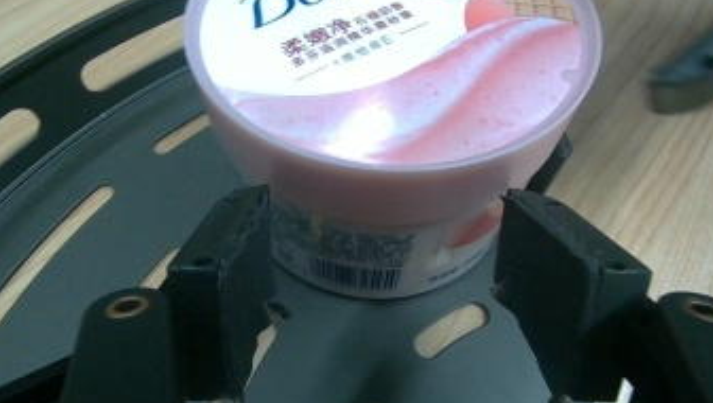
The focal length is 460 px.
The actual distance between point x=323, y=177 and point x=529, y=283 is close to four centimetres.
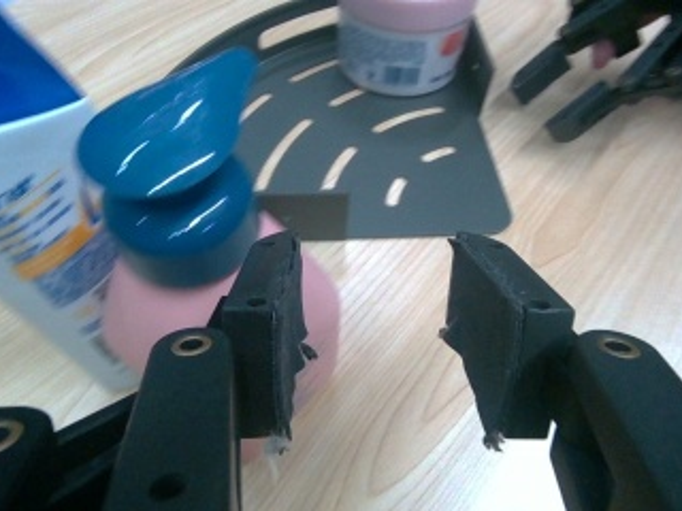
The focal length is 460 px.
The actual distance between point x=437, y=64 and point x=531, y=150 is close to nine centimetres.
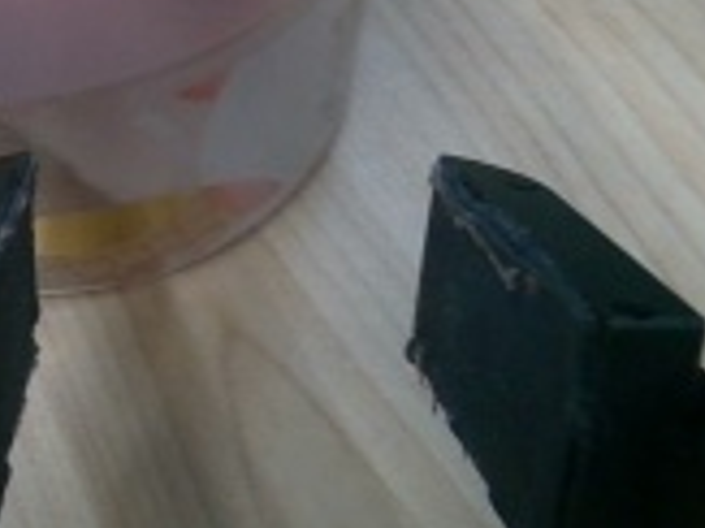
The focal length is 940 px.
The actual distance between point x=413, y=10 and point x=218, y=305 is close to six centimetres.
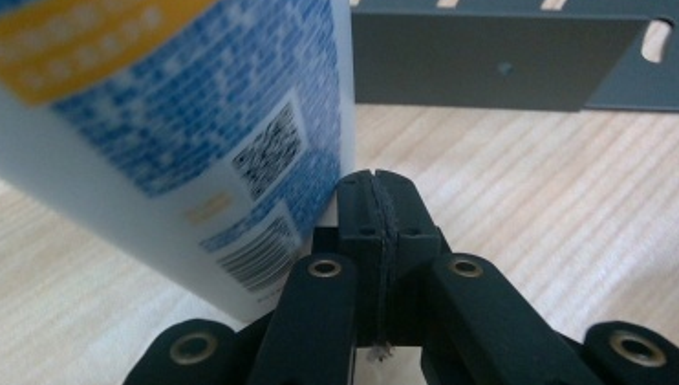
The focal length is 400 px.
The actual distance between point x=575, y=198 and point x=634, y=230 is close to two centimetres.
